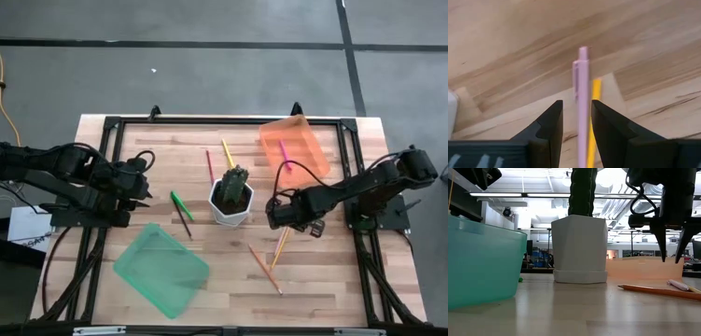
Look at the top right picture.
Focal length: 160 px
Does the direction the gripper faces take it within 4 centimetres of the pink pen seen at (580, 108)?
Answer:
yes
Measured only along the gripper's pointing direction, how far away from the fingertips is the pink pen seen at (580, 108)?
Answer:
approx. 4.1 centimetres
